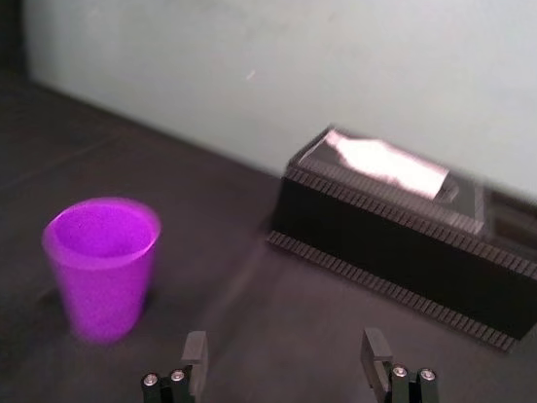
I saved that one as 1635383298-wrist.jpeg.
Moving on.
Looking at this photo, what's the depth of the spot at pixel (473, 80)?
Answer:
approximately 61.0 cm
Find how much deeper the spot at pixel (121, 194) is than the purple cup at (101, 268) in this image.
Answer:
approximately 20.4 cm
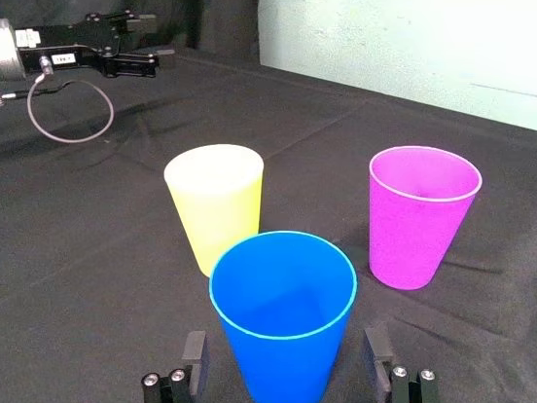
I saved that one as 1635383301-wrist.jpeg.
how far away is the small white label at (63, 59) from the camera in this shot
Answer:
approximately 38.8 cm
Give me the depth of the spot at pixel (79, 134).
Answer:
approximately 50.6 cm
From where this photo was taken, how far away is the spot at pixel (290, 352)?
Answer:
approximately 14.6 cm
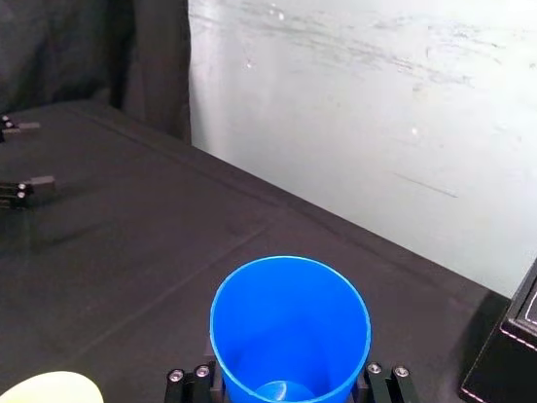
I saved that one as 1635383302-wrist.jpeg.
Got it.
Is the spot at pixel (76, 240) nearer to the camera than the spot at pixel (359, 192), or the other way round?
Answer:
the spot at pixel (76, 240)
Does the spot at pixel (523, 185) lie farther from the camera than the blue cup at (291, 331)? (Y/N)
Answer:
Y
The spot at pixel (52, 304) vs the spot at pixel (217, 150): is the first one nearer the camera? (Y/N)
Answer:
Y
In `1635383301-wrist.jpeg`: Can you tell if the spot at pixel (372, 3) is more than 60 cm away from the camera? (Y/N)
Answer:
Y
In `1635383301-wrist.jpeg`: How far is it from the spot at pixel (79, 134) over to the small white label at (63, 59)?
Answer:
approximately 13.7 cm
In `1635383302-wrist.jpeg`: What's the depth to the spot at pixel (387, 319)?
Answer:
approximately 37.0 cm
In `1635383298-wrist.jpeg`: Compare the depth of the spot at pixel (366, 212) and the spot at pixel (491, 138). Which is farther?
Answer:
the spot at pixel (491, 138)
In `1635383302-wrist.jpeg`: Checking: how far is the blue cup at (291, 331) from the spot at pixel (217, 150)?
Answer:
approximately 91.2 cm
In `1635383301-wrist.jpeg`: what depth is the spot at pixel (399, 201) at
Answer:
approximately 21.6 cm
